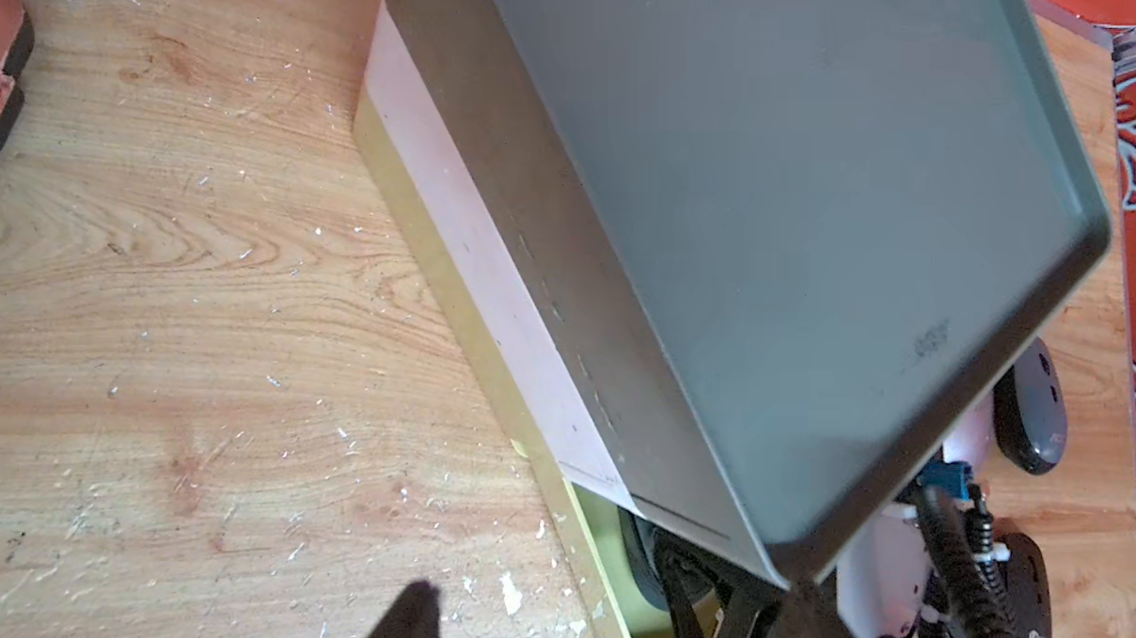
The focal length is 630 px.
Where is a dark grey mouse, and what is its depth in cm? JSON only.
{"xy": [1028, 393], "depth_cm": 51.4}
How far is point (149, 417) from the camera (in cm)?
28.0
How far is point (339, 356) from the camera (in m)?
0.32
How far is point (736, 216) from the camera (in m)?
0.17
